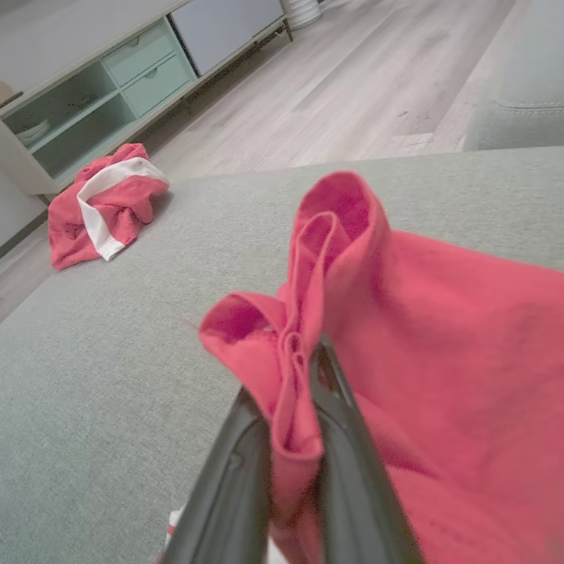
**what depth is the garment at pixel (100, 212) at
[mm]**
approximately 417 mm

